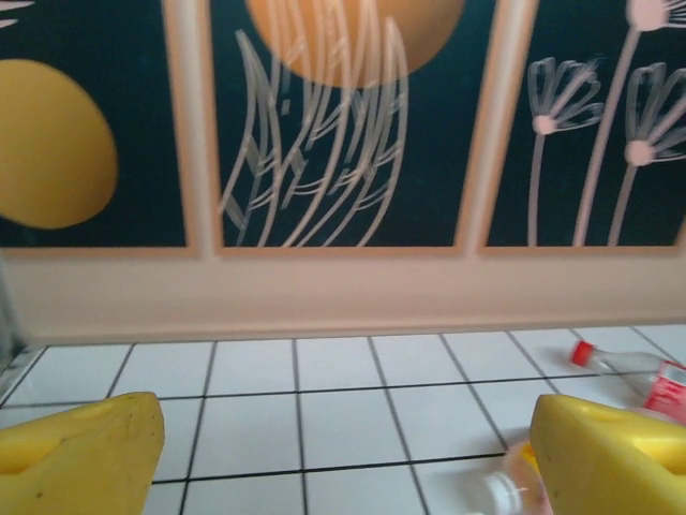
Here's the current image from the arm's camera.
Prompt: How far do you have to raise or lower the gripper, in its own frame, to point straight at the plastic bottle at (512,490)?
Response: down by 224 millimeters

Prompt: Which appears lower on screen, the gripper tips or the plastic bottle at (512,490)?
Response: the plastic bottle at (512,490)

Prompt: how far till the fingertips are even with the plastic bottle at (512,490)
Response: 138 millimeters

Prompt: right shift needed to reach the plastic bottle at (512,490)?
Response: yes

